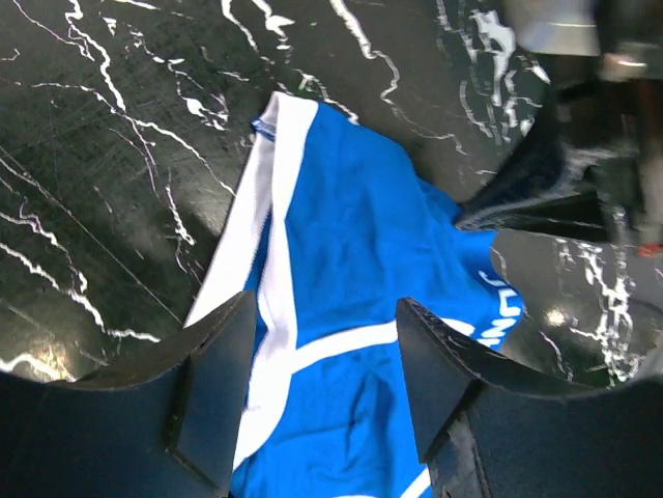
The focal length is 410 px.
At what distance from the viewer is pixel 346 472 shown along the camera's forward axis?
231 mm

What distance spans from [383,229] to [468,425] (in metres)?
0.144

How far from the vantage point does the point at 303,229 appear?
0.652 feet

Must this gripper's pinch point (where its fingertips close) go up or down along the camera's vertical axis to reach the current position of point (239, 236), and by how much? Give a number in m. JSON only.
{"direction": "up", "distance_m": 0.027}

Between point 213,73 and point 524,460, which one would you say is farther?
point 213,73

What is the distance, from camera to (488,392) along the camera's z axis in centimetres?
6.3

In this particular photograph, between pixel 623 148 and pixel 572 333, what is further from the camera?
pixel 572 333

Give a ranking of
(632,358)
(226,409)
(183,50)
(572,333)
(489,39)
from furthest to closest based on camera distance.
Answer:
(632,358)
(572,333)
(489,39)
(183,50)
(226,409)

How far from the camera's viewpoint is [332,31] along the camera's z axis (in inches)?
7.94

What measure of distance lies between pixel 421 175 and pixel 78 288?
184 mm

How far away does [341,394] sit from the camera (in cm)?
22.4

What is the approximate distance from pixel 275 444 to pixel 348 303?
0.082 meters

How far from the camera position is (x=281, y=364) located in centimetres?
18.6

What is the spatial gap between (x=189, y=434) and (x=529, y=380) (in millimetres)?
66

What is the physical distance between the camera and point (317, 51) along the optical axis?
200 millimetres

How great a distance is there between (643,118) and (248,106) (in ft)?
0.495

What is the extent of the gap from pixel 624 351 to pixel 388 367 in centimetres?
28.9

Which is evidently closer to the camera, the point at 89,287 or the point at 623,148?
the point at 623,148

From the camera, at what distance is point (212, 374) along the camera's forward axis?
0.094 metres

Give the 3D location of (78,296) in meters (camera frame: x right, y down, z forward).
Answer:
(-0.105, 0.018, 0.164)

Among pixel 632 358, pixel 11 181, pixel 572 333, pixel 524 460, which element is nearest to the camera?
pixel 524 460

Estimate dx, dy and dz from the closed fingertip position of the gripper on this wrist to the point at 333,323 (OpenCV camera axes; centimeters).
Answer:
(0.2, 1.7, 6.2)

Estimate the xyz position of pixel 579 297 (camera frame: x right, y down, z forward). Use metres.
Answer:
(0.204, 0.037, 0.331)

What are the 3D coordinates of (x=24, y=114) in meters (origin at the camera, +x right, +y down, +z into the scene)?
(-0.115, -0.052, 0.149)

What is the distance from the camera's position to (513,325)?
0.254 m

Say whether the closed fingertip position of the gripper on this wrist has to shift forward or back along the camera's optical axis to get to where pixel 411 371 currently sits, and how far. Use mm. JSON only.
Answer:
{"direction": "back", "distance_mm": 28}

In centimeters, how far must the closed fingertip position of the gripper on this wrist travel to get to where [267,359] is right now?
5.7
